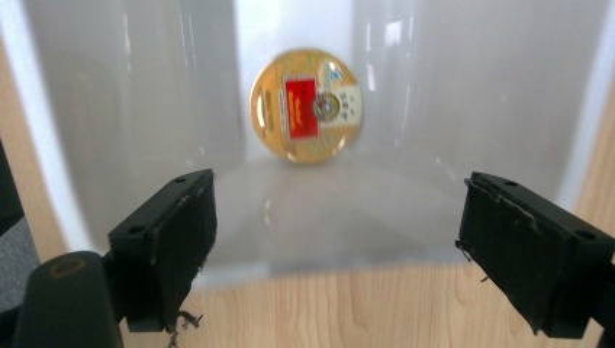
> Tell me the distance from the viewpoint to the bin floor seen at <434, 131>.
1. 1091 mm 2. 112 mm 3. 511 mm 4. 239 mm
4
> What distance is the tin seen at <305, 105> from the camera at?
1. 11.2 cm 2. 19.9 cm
2
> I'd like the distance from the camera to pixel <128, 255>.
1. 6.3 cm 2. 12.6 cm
1
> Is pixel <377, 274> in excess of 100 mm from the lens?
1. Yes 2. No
1
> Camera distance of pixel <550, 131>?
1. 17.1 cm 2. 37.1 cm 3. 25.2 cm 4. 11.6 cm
3
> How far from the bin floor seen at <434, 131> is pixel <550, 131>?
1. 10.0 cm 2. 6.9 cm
1
